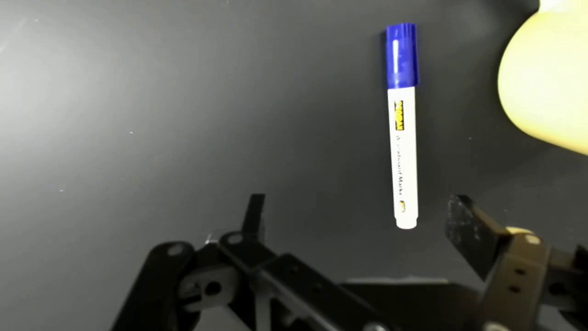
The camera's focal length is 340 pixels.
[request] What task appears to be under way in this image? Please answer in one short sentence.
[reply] A gripper appears to be approaching a marker in order to pick it up.
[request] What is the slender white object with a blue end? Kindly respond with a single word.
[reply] Marker
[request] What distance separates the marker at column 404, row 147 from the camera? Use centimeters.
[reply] 21.3
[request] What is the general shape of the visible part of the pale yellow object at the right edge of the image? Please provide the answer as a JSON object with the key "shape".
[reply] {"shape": "rounded"}
